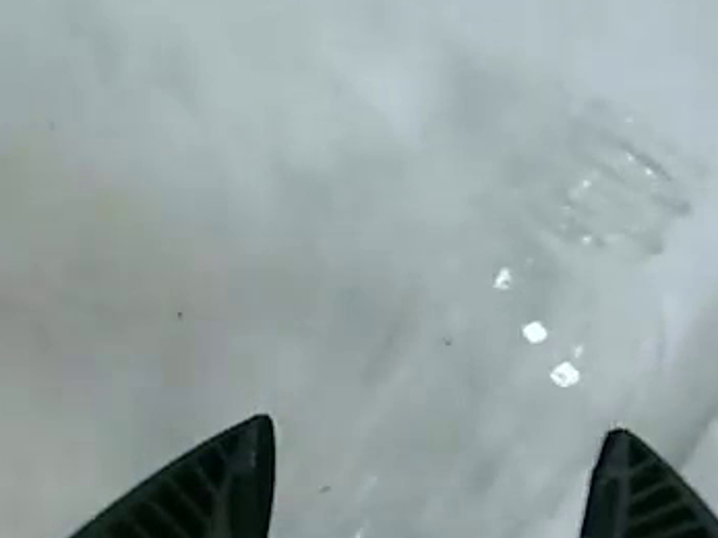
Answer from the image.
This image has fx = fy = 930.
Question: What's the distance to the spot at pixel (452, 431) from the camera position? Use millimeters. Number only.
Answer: 163

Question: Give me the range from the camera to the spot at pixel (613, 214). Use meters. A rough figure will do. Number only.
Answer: 0.15

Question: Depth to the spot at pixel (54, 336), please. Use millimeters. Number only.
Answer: 158

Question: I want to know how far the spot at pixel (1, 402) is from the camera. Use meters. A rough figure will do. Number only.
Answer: 0.16

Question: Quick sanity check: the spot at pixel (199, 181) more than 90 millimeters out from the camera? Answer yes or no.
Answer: yes

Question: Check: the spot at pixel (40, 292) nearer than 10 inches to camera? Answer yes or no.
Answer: yes

